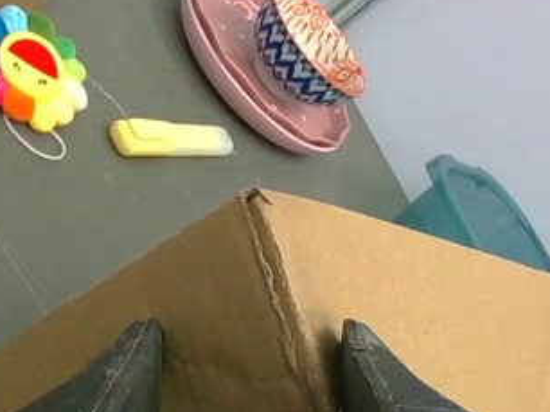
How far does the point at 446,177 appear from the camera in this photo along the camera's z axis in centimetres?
64.0

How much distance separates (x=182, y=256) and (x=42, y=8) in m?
0.363

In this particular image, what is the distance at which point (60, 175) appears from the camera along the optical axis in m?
0.380

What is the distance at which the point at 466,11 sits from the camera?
85.5 centimetres

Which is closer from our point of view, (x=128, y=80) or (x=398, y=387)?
(x=398, y=387)

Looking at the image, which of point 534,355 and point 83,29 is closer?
point 534,355

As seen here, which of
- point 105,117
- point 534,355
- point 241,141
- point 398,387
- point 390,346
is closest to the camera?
point 398,387

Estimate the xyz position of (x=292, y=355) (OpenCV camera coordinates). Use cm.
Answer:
(0.3, 2.8, 13.0)

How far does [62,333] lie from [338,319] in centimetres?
6.8

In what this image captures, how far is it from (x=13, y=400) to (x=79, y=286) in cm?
17.3

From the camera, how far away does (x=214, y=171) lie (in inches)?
20.00

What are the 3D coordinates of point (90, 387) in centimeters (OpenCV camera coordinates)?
(-2.8, 2.7, 10.3)

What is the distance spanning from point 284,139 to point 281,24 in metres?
0.090

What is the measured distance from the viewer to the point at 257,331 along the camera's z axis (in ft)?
0.439

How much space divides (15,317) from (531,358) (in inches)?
8.43

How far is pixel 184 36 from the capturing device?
59.1 cm

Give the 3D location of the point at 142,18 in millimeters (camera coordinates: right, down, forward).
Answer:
(-103, -145, 551)

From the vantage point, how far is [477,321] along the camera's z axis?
0.713 feet

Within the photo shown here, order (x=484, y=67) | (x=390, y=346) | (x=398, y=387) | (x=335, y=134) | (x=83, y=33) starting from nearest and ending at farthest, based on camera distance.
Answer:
(x=398, y=387) < (x=390, y=346) < (x=83, y=33) < (x=335, y=134) < (x=484, y=67)

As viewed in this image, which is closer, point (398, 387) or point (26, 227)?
point (398, 387)

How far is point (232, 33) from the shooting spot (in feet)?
2.044

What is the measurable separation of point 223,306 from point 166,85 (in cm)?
40.5

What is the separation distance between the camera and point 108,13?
0.517 metres
